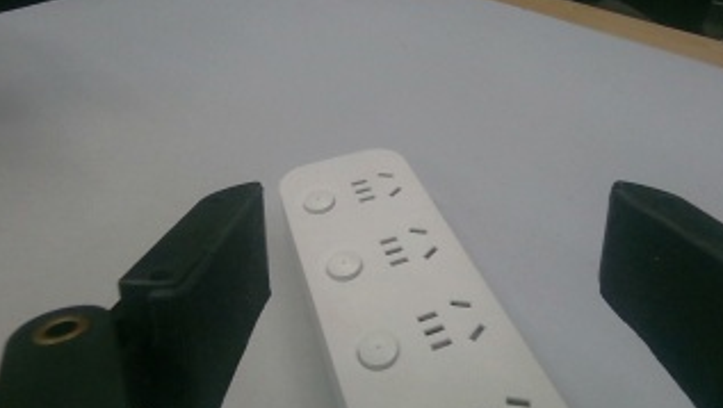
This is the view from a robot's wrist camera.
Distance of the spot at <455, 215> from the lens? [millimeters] 271 millimeters
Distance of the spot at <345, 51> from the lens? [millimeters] 424 millimeters
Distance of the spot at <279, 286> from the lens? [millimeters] 242 millimeters
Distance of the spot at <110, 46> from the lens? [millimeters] 445 millimeters
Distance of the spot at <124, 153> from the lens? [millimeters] 326 millimeters
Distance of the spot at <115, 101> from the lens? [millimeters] 374 millimeters
